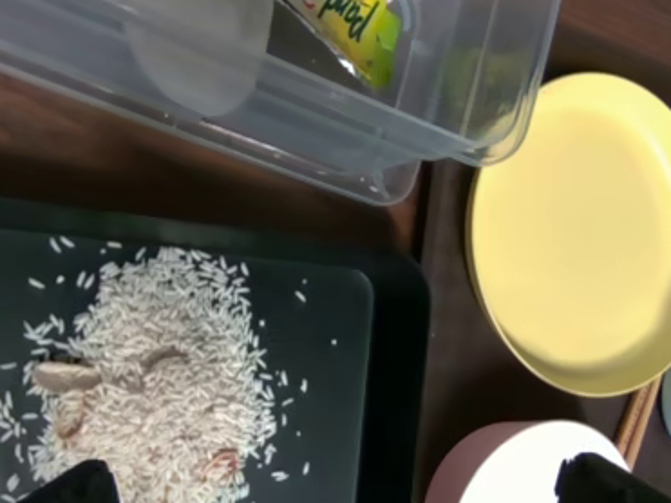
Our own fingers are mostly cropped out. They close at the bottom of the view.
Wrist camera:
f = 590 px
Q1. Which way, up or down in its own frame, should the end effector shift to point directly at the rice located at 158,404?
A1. It's down.

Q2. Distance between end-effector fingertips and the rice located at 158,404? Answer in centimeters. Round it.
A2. About 18 cm straight-line.

